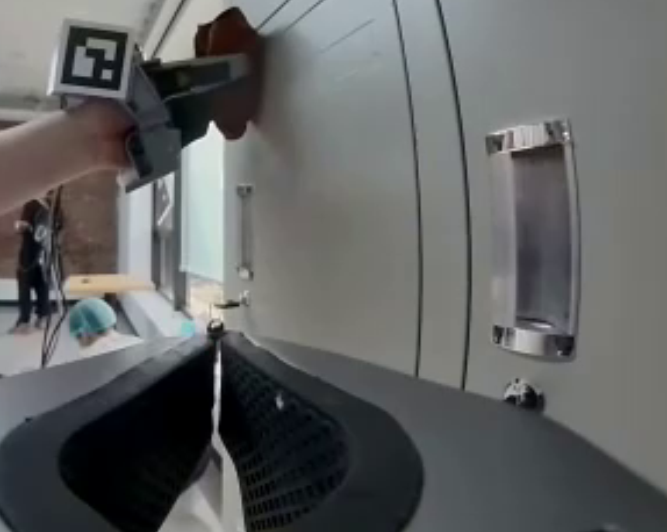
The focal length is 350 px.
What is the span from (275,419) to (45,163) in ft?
0.955

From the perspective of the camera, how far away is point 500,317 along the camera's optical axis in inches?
7.38

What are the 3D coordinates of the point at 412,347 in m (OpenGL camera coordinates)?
(0.049, -0.050, -0.231)

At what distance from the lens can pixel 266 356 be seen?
0.101 m

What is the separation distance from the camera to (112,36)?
0.655 ft

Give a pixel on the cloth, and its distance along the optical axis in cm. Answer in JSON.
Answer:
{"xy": [231, 110], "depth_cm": 32.0}

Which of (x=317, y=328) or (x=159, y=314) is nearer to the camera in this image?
(x=317, y=328)

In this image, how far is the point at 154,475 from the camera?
0.081 metres

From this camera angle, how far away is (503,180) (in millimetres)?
177

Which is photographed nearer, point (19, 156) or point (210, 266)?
point (19, 156)

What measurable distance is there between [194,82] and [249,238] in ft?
0.577

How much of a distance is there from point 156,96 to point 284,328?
9.48 inches

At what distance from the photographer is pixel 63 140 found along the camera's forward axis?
8.86 inches

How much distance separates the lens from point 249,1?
334mm

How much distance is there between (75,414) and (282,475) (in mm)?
51

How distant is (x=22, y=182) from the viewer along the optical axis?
0.220 meters

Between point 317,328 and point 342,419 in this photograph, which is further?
point 317,328

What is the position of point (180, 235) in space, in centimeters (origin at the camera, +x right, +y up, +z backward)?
(-124.7, 21.2, -273.3)
